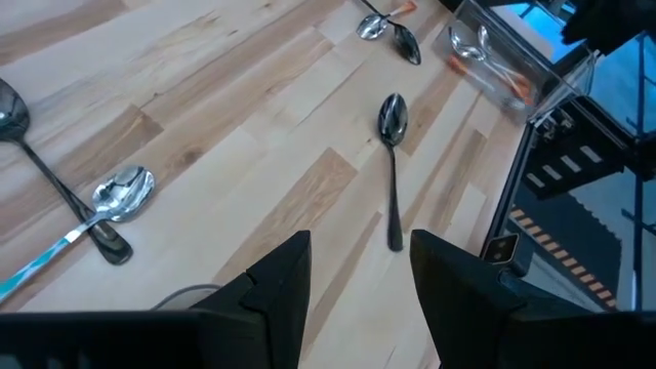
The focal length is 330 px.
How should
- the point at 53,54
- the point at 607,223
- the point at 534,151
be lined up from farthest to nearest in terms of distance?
the point at 607,223
the point at 534,151
the point at 53,54

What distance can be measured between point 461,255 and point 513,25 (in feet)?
2.348

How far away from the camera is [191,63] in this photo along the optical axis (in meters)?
0.368

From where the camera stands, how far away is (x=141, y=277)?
271 millimetres

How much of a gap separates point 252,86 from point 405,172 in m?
0.214

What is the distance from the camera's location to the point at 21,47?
0.305 meters

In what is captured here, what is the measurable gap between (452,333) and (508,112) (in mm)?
583

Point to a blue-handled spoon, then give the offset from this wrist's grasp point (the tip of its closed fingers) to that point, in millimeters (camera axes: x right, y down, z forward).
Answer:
(103, 205), offset (-198, -5, 161)

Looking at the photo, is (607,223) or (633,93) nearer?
(607,223)

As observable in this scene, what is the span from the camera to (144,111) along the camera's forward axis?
32.6cm

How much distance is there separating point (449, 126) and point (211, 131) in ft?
1.100

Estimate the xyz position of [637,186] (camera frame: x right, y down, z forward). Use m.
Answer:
(1.999, -0.013, 2.149)

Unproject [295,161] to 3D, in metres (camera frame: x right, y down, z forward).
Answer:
(-0.040, -0.030, 0.370)

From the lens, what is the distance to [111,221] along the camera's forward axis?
27.8 cm

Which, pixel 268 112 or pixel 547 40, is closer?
pixel 268 112

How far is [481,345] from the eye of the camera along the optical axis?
66mm

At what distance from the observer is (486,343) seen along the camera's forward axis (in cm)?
6.4

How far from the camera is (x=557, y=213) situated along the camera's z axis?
173.6 centimetres
